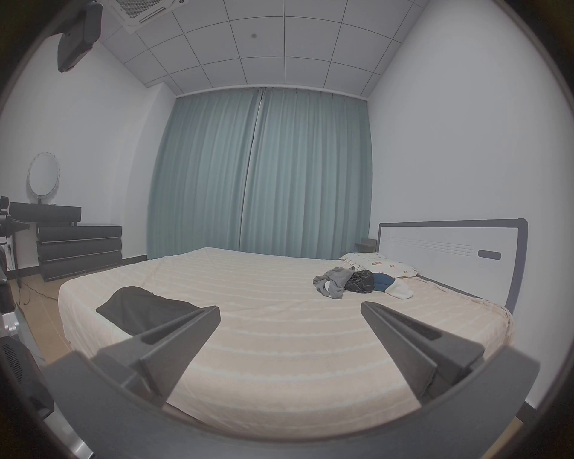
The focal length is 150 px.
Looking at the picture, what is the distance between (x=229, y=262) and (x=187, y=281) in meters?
0.497

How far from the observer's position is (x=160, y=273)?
2.223 feet

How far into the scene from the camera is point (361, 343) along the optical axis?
361 mm

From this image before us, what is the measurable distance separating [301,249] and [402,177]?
1.399 m

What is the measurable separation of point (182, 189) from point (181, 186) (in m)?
0.069

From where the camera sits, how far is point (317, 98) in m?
1.911

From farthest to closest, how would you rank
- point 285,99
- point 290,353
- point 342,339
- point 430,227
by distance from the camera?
point 285,99 > point 430,227 > point 342,339 > point 290,353

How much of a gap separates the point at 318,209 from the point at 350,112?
5.358ft

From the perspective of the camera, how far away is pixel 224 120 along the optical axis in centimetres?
191.4

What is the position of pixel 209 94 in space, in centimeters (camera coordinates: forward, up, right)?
(191.4, 227.9, -131.0)

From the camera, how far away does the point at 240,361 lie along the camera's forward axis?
0.922 ft

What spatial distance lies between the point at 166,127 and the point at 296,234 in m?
2.826

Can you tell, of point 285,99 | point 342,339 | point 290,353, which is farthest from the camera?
point 285,99

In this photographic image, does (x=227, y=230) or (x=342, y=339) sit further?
(x=227, y=230)

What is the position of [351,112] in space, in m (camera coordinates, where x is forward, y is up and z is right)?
(1.916, 1.787, 0.991)

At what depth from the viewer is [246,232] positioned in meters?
1.933

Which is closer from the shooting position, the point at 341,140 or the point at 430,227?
the point at 430,227

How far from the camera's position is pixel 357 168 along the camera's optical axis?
1.936 metres

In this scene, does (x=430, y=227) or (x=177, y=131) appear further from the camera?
(x=177, y=131)

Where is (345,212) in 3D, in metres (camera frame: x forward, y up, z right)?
(1.944, 0.225, 0.760)

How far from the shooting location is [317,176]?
192.2 cm

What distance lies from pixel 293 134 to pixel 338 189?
975 mm

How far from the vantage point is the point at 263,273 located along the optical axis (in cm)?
98.2
